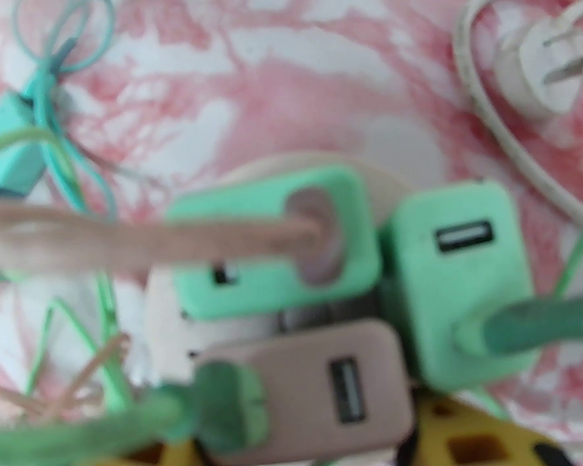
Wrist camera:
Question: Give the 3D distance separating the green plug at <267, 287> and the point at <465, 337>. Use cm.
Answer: ~3.7 cm

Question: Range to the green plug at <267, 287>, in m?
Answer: Roughly 0.081 m.

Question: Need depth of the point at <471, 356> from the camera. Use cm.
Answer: Around 7.5 cm.

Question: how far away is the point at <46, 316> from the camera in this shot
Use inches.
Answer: About 7.1 in.

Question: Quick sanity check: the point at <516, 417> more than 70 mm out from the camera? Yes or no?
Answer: Yes

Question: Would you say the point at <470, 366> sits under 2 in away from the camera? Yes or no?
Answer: No

